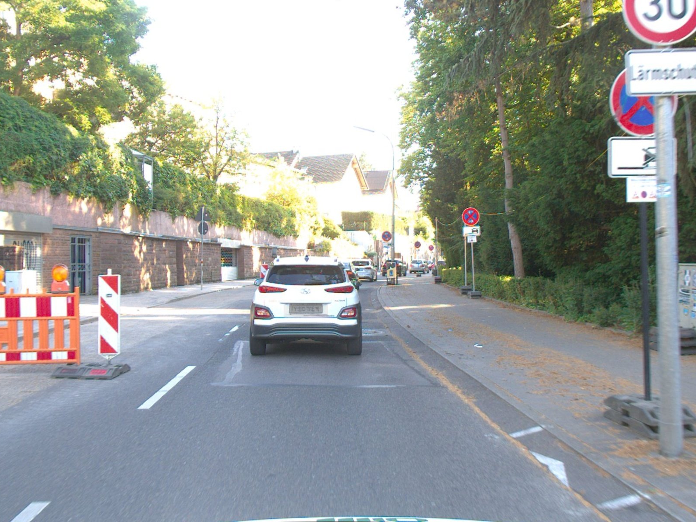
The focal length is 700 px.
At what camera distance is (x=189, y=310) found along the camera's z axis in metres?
20.7

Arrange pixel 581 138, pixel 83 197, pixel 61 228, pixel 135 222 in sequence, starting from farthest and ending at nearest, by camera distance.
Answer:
pixel 135 222
pixel 83 197
pixel 61 228
pixel 581 138

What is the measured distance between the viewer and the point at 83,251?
27.8 meters

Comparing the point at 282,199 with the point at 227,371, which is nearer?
the point at 227,371

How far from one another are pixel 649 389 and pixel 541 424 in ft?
6.58

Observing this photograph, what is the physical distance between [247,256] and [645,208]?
39.1m

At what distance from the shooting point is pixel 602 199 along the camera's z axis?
47.8 feet

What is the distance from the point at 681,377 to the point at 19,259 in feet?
52.9

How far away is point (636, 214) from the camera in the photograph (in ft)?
46.1

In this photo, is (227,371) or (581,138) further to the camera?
(581,138)

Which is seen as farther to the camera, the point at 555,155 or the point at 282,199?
the point at 282,199

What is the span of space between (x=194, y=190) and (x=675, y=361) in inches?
1278

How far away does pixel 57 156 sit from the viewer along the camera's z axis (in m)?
23.6

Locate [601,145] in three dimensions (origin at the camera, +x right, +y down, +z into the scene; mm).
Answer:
(4502, -1949, 12541)

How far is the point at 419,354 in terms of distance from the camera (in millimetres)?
11555

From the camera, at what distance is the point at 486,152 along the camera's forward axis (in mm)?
33828

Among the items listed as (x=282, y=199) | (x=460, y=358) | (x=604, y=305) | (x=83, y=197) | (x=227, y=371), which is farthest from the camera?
(x=282, y=199)

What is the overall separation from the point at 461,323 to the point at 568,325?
228cm

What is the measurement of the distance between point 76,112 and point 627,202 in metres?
22.1

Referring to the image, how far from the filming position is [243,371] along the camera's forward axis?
9559mm

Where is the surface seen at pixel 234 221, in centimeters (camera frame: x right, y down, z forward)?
(-797, -265, 4898)

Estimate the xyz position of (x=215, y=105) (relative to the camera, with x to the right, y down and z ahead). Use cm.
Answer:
(-930, -1040, 4927)

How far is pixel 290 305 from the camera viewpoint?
10.5m
